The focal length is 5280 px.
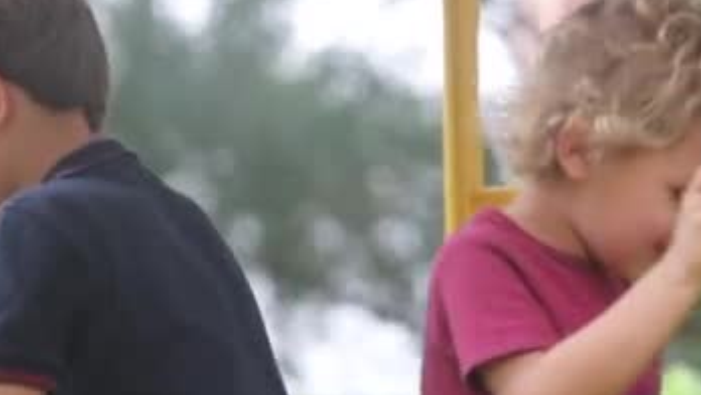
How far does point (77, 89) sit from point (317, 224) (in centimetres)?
1357

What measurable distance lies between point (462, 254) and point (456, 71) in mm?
1592

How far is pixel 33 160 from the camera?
4.94m

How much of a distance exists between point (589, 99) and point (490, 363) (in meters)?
0.28

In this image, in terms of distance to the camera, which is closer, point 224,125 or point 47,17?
point 47,17

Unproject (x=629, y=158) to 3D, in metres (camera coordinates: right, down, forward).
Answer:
(0.26, -0.04, 4.85)

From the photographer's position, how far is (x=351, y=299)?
1847 centimetres

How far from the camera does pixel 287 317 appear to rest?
18.3m

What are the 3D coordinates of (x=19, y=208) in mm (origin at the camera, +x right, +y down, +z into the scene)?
(-291, 10, 4636)

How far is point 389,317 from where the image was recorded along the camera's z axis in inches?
725

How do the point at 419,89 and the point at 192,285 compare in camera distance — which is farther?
the point at 419,89

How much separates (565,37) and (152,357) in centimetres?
55

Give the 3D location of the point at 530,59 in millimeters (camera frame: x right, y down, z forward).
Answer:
(177, -135, 5183)

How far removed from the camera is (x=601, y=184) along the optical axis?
4.91m

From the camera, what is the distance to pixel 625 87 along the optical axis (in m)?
4.83

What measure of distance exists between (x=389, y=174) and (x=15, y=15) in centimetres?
1357

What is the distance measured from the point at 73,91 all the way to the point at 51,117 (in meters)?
0.04

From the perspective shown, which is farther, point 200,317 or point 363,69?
point 363,69

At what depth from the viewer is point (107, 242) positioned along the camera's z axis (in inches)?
186

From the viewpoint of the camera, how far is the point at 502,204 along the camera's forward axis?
640 cm

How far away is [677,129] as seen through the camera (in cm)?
479
